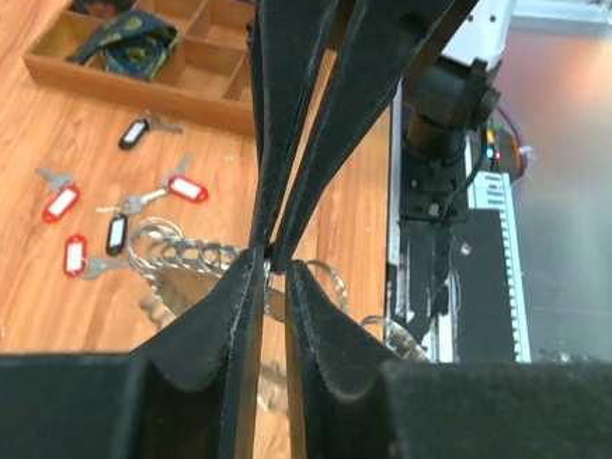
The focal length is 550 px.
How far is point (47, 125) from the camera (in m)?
0.653
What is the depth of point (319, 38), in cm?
13.0
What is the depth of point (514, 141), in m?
0.627
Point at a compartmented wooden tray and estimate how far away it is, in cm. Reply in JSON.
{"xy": [205, 49], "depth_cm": 66.9}
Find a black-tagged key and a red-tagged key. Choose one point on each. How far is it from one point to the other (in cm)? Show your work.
Black-tagged key: at (115, 243), depth: about 55.5 cm
Red-tagged key: at (181, 184), depth: about 59.7 cm
Offset in the image plane: about 8.5 cm
Depth offset = 59.7 - 55.5 = 4.2 cm
Distance = sqrt(offset in the image plane^2 + depth offset^2) = sqrt(8.5^2 + 4.2^2) = 9.5 cm
